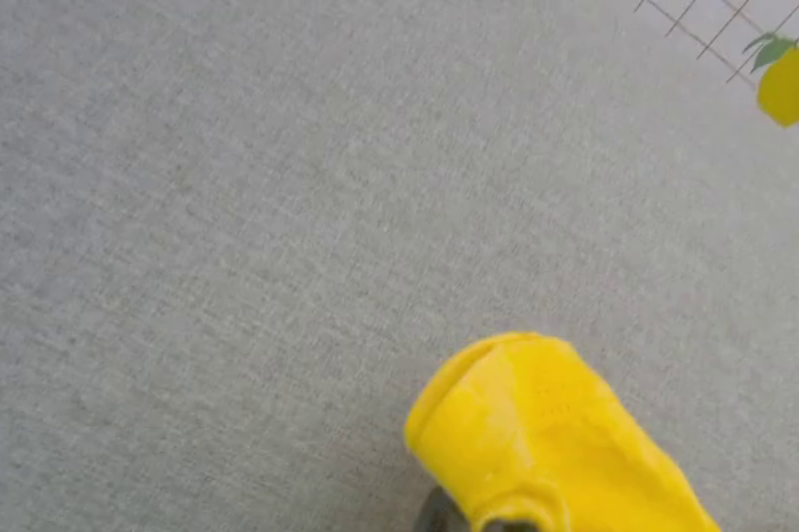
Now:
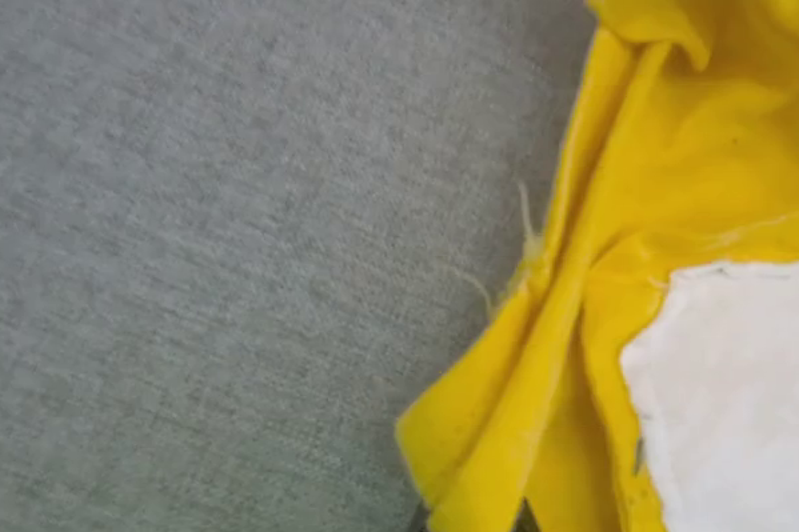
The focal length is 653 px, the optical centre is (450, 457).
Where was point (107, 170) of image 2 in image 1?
[73, 135]
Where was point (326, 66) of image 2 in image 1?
[209, 108]
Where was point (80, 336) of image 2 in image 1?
[44, 212]
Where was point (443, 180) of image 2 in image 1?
[273, 172]
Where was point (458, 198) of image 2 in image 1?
[281, 181]
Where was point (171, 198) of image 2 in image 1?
[109, 154]
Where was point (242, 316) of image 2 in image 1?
[143, 217]
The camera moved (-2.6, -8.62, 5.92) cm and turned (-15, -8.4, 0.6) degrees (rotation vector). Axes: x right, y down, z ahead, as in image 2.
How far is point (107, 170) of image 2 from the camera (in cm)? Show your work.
Same point in image 1: (73, 135)
Lens distortion: small
Corrected for the turn = (73, 135) rotated by (15, 8.4, -0.6) degrees = (133, -72)
Disparity in y = -72 − 170 = -242 px
Pixels from centre = -72 − 457 = -529 px
Depth = (focal length × move down − pixels from centre × move ahead) ÷ disparity = (653 × (-8.62) − (-529) × 5.92) ÷ (-242) = (-5628.86 − (-3131.68)) ÷ (-242) = -2497.18 ÷ (-242) = 10.3 cm
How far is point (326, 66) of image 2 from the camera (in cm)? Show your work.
Same point in image 1: (209, 108)
Lens distortion: small
Corrected for the turn = (209, 108) rotated by (15, 8.4, -0.6) degrees = (272, -126)
Disparity in y = -126 − 66 = -192 px
Pixels from centre = -126 − 457 = -583 px
Depth = (focal length × move down − pixels from centre × move ahead) ÷ disparity = (653 × (-8.62) − (-583) × 5.92) ÷ (-192) = (-5628.86 − (-3451.36)) ÷ (-192) = -2177.5 ÷ (-192) = 11.3 cm
